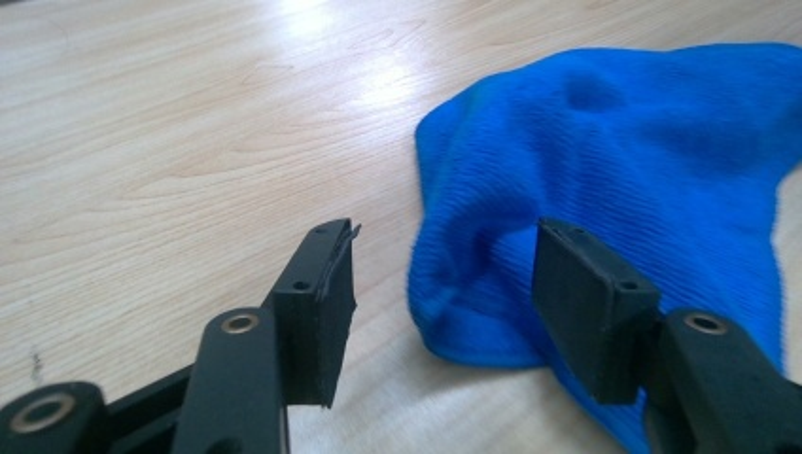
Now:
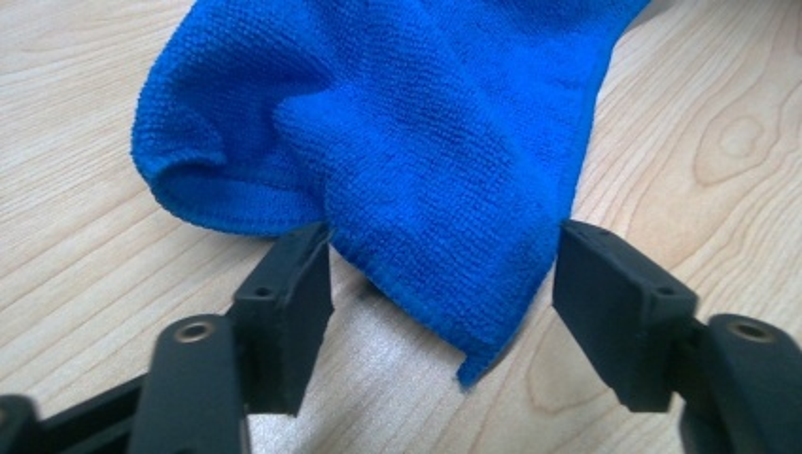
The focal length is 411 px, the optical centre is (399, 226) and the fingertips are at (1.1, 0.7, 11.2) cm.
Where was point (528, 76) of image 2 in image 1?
[709, 221]
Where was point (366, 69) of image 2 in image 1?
[571, 210]
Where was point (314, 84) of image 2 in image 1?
[524, 219]
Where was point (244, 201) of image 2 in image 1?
[462, 328]
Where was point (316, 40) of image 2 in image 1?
[536, 185]
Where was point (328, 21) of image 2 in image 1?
[547, 169]
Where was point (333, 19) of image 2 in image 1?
[552, 168]
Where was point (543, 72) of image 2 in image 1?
[721, 216]
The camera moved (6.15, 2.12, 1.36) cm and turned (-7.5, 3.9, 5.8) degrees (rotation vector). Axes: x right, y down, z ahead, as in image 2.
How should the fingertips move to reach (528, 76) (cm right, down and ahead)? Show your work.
Same point in image 1: (709, 221)
Lens distortion: small
Without the rotation = (709, 221) rotated by (7.5, -3.9, -5.8) degrees = (667, 139)
Shift in x = 667 - 528 = 139 px
Pixels from centre = 667 - 399 = 268 px
Depth = (focal length * move right - pixels from centre * move ahead) / shift = (411 * 6.15 - 268 * 1.36) / 139 = (2527.65 - 364.48) / 139 = 2163.17 / 139 = 15.6 cm
Right of the camera = (x - centre x) * depth / focal length = (528 - 399) * 15.6 / 411 = 4.9 cm
Down from the camera = (y - centre y) * depth / focal length = (76 - 226) * 15.6 / 411 = -5.7 cm
Offset = (right, down, depth) - fingertips = (4.9, -5.7, 15.6) - (1.1, 0.7, 11.2) = (3.8, -6.4, 4.4) cm
Would closing now pinch that exact spot? no
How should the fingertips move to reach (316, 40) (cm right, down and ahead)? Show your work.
Same point in image 1: (536, 185)
Lens distortion: small
Without the rotation = (536, 185) rotated by (7.5, -3.9, -5.8) degrees = (501, 119)
Shift in x = 501 - 316 = 185 px
Pixels from centre = 501 - 399 = 102 px
Depth = (focal length * move right - pixels from centre * move ahead) / shift = (411 * 6.15 - 102 * 1.36) / 185 = (2527.65 - 138.72) / 185 = 2388.93 / 185 = 12.9 cm
Right of the camera = (x - centre x) * depth / focal length = (316 - 399) * 12.9 / 411 = -2.6 cm
Down from the camera = (y - centre y) * depth / focal length = (40 - 226) * 12.9 / 411 = -5.8 cm
Offset = (right, down, depth) - fingertips = (-2.6, -5.8, 12.9) - (1.1, 0.7, 11.2) = (-3.7, -6.5, 1.7) cm
Would closing now pinch that exact spot? no
